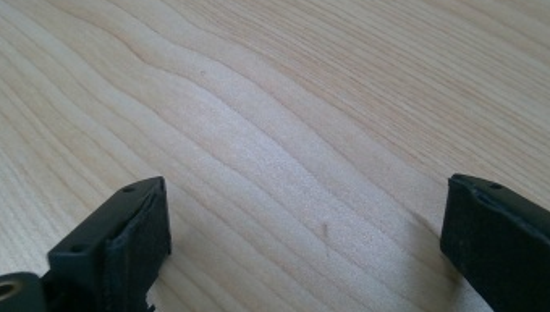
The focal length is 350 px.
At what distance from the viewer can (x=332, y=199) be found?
109 millimetres

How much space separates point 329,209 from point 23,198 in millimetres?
96

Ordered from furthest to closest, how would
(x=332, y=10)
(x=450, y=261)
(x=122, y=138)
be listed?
(x=332, y=10) → (x=122, y=138) → (x=450, y=261)

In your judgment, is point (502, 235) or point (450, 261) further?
point (450, 261)

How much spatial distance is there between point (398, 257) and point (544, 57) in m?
0.108

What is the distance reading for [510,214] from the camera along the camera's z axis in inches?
2.62

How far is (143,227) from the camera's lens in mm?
72

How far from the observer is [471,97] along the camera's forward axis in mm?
130

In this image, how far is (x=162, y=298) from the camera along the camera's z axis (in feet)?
0.309

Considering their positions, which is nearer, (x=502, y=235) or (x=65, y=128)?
(x=502, y=235)

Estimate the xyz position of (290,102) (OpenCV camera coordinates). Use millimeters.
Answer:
(6, -19, 129)

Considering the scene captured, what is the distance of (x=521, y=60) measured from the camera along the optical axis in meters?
0.140

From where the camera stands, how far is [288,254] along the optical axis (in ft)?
0.329

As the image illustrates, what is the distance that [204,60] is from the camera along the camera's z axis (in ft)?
0.457

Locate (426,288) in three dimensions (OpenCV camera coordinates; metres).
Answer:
(0.042, 0.037, 0.095)

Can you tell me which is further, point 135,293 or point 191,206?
point 191,206

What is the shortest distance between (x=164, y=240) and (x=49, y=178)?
0.050 meters

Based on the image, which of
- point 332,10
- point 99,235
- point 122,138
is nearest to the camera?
point 99,235

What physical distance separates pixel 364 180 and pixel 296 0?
0.301 feet

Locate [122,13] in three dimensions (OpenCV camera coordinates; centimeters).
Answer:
(-6.6, -6.2, 15.4)

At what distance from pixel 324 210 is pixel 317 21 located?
0.086 meters

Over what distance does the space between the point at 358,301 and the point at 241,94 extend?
80mm

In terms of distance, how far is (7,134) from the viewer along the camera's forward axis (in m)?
0.121
